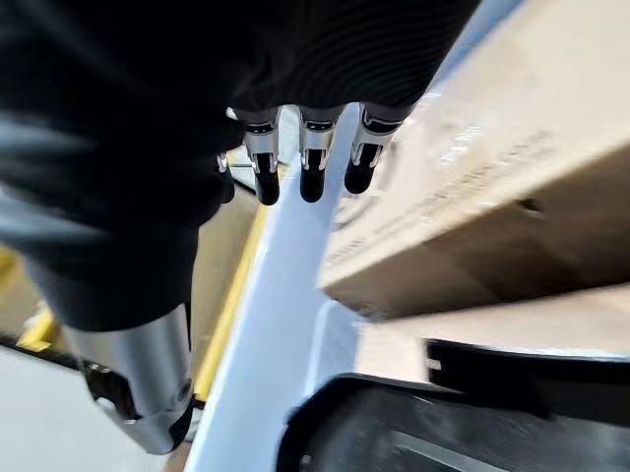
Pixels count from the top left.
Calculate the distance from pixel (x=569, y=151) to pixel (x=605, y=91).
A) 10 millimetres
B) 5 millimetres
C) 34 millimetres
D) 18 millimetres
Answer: C
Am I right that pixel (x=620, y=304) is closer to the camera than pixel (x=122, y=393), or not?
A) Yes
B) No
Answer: B
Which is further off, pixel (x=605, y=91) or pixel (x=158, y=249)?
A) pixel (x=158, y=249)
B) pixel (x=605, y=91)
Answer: B
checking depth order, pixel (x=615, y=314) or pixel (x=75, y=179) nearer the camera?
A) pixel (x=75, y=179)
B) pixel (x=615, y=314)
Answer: A
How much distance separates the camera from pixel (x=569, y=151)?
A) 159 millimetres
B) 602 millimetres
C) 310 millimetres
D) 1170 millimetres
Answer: A
